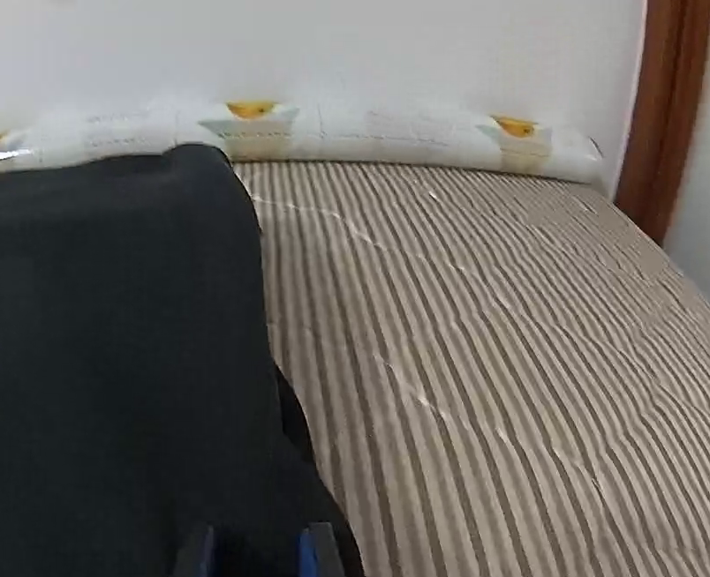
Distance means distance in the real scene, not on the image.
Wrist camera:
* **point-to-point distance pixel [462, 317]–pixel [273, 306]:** 107 mm
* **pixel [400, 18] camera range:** 466 mm
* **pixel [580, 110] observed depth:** 539 mm
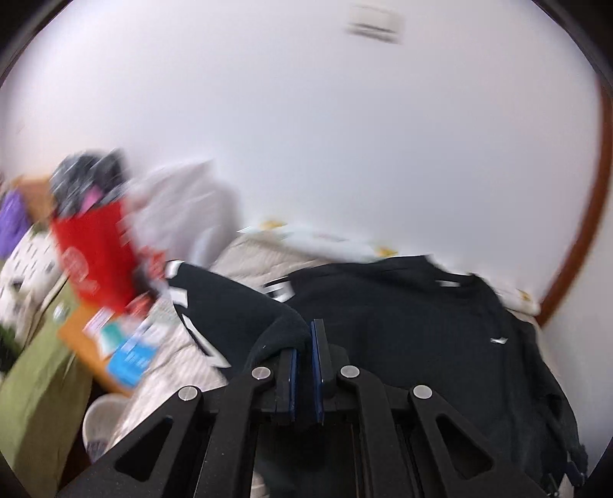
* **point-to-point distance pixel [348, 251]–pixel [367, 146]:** 212 mm
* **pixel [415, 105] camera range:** 328 mm
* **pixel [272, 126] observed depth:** 401 mm
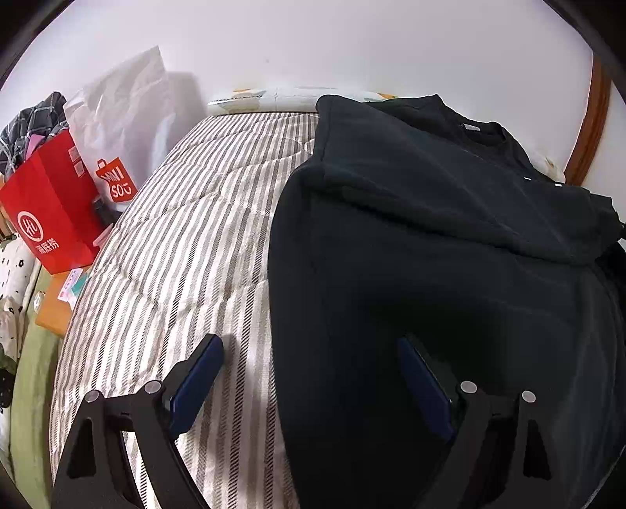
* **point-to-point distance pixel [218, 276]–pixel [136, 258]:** 74 mm
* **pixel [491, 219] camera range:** 154 mm
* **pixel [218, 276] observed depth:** 139 mm
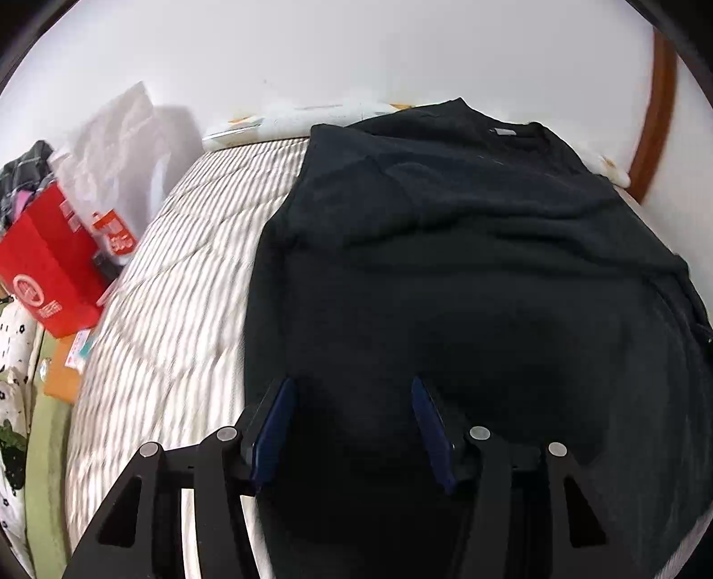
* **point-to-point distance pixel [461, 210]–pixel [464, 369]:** 115 mm
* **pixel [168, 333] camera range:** 155 mm
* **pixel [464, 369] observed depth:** 130 mm
